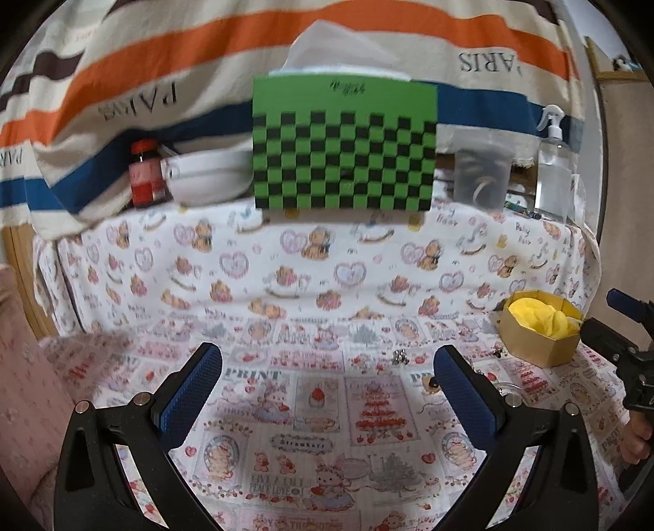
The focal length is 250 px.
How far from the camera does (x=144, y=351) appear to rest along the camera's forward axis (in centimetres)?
22.8

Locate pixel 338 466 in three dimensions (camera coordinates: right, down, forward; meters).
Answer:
(0.009, 0.130, 0.132)

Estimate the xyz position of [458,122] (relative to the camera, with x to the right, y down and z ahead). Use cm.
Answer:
(19.8, -22.4, 28.7)

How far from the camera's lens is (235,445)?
0.462 ft

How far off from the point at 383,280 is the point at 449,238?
93 mm

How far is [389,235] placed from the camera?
26.1 cm

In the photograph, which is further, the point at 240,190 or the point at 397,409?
the point at 240,190

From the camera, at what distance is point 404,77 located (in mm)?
197

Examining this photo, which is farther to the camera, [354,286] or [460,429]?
[354,286]

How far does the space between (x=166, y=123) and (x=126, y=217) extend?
0.449 ft

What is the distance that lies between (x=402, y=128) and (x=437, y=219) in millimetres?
111

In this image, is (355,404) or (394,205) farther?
(394,205)

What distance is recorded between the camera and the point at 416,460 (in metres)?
0.132

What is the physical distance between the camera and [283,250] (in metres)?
0.264

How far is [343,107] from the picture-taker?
18.5 cm

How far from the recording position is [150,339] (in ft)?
0.808

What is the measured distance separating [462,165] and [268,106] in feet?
0.811

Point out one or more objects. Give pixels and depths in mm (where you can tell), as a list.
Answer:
- white bowl (204, 176): 221 mm
- red-capped jar (143, 172): 259 mm
- pink bag (21, 368)
